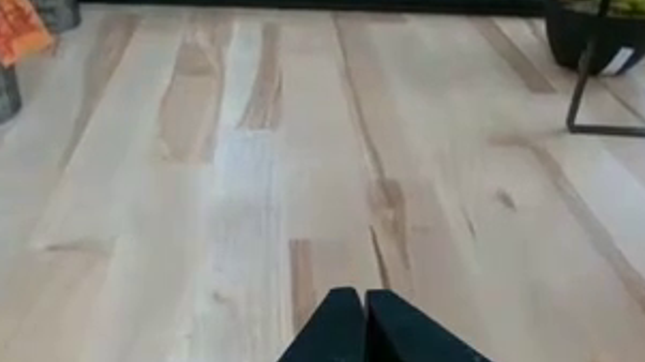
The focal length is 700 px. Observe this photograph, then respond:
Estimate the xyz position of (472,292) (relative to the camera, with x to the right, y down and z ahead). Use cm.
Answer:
(7.2, 5.4, 33.4)

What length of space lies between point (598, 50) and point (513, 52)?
8.2cm

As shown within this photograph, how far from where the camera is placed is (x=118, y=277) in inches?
12.87

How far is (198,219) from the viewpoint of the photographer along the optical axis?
0.375m

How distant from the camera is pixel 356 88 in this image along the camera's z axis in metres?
0.542

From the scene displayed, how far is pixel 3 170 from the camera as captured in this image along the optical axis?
0.407 metres

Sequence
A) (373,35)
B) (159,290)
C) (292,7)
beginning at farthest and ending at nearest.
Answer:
(292,7)
(373,35)
(159,290)

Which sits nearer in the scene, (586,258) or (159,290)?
(159,290)

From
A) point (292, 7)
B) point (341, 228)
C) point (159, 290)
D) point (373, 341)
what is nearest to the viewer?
point (373, 341)

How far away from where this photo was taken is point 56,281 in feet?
1.058

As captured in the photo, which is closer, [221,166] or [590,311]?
[590,311]

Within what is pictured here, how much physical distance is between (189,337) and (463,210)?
178 millimetres

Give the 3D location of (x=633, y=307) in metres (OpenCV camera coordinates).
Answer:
(0.148, 0.060, 0.331)

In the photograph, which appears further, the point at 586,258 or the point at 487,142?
the point at 487,142

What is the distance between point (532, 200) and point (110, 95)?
0.303 m

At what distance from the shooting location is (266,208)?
0.388m

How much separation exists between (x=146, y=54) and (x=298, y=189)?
0.798ft

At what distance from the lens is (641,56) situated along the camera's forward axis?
1.945 feet

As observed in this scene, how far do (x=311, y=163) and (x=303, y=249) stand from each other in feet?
0.297

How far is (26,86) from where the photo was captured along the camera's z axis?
51.0 cm

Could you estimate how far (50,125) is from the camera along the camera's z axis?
0.461m

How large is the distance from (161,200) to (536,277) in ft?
0.670

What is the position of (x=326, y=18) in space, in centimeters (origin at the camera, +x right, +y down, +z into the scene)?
(0.4, -16.0, 69.5)
